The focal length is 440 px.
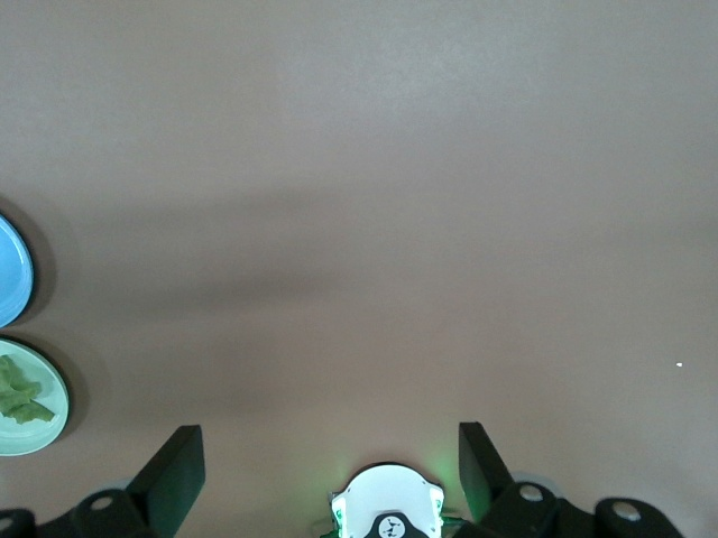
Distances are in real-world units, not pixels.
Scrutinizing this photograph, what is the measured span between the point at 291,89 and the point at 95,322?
1.401ft

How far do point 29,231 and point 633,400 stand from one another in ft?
3.056

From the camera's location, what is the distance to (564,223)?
60.0 centimetres

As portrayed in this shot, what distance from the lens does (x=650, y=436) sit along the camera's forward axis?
72.4cm

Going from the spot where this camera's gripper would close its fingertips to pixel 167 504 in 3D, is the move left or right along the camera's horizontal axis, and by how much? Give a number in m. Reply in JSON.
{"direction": "left", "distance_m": 0.044}

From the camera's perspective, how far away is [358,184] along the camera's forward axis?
571 mm

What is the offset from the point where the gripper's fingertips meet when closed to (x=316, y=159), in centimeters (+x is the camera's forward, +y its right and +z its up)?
(39.5, -4.7, 20.3)

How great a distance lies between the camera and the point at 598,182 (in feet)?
1.915

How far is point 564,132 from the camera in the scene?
561mm

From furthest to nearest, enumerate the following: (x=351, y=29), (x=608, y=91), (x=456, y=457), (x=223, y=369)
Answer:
(x=456, y=457), (x=223, y=369), (x=608, y=91), (x=351, y=29)

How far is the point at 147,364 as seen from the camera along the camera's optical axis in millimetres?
642

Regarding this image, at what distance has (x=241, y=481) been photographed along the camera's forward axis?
2.354 ft

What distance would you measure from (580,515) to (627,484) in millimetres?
837

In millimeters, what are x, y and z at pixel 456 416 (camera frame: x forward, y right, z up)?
(695, 152, -234)

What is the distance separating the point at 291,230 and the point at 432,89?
0.256 m

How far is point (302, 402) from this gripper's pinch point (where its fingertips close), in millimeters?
537

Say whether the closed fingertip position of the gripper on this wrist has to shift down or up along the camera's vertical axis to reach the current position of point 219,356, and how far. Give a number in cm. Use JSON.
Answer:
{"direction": "down", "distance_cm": 6.8}

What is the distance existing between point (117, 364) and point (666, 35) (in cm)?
86.1

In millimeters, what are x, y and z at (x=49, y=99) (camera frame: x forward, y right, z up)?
(524, -380, 209)

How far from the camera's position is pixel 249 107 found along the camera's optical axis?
1.758ft

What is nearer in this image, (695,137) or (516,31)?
(516,31)

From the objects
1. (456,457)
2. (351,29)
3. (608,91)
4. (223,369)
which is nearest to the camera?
(351,29)

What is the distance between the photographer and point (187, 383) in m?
0.655

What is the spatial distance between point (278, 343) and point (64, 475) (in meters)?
0.432

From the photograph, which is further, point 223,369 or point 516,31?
point 223,369

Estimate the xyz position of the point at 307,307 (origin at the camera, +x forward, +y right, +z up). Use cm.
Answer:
(62.4, -7.7, -5.3)
